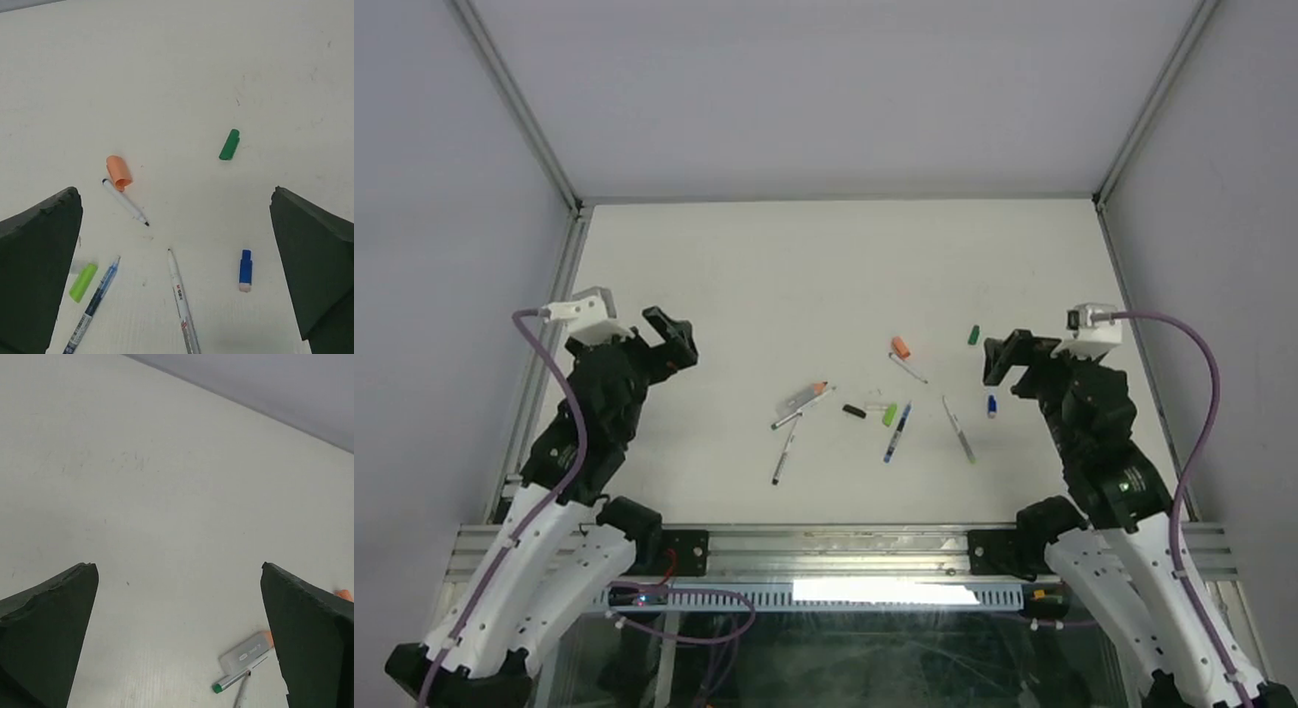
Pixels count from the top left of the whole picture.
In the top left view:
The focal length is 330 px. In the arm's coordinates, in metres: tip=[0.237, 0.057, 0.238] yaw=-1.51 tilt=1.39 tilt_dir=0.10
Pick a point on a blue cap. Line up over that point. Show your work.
Blue cap: pixel (245, 270)
Going straight down, the gripper lands at: (228, 276)
Gap right in the picture ≈ 0.018 m
Gap up in the picture ≈ 0.003 m
Picture right, in the arm's axes = (cos(yaw), sin(yaw)) = (cos(-1.51), sin(-1.51)) = (0.061, -0.998)
Picture up, in the arm's axes = (-sin(yaw), cos(yaw)) = (0.998, 0.061)
Move = gap right × picture right + gap up × picture up = 0.018 × (0.061, -0.998) + 0.003 × (0.998, 0.061) = (0.004, -0.018) m
Goal = tip + move = (0.237, 0.057) + (0.004, -0.018) = (0.241, 0.039) m
Distance to move = √(0.004² + (-0.018)²) = 0.018 m
Lined up already (within 0.02 m)? 0.018 < 0.02, so yes
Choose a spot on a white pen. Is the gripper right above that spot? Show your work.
White pen: pixel (182, 307)
Going straight down, the gripper lands at: (228, 276)
Gap right in the picture ≈ -0.048 m
Gap up in the picture ≈ -0.029 m
Picture right, in the arm's axes = (cos(yaw), sin(yaw)) = (cos(-1.51), sin(-1.51)) = (0.061, -0.998)
Picture up, in the arm's axes = (-sin(yaw), cos(yaw)) = (0.998, 0.061)
Move = gap right × picture right + gap up × picture up = -0.048 × (0.061, -0.998) + (-0.029) × (0.998, 0.061) = (-0.032, 0.046) m
Goal = tip + move = (0.237, 0.057) + (-0.032, 0.046) = (0.205, 0.103) m
Distance to move = √((-0.032)² + 0.046²) = 0.056 m
Lined up (within 0.02 m)? 0.056 ≥ 0.02, so no
